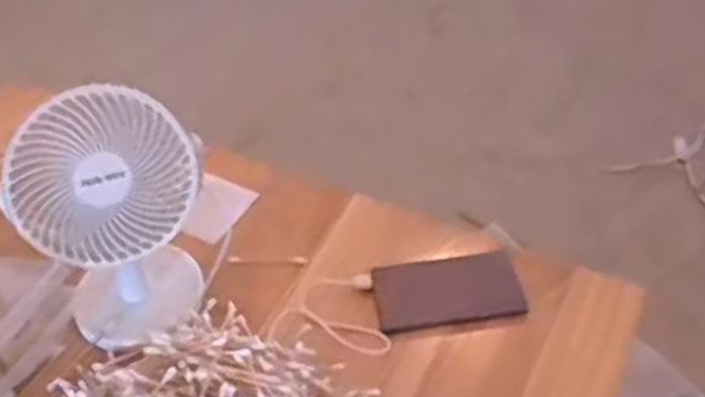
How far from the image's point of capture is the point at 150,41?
2003 mm

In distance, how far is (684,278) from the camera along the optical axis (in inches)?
58.26

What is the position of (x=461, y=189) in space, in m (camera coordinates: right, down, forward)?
(0.208, -0.020, 1.582)

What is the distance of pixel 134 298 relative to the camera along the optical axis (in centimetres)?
76.0

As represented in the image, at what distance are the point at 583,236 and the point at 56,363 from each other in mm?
1054

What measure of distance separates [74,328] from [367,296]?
0.857 feet

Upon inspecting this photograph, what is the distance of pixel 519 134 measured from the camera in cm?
238.9

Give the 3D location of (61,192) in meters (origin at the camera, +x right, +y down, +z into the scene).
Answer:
(-0.221, -0.006, 0.636)

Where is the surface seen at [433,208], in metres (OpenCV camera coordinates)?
(0.154, 0.016, 1.584)

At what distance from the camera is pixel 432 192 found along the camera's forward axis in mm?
1588

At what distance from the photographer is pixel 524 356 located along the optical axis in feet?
2.327

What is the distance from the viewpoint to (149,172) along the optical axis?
2.156 ft

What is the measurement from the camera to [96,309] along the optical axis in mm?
755

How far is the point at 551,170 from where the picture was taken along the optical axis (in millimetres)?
1565

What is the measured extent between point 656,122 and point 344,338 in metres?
1.489

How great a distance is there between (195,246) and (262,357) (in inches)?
8.07

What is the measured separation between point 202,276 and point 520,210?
2.912 ft
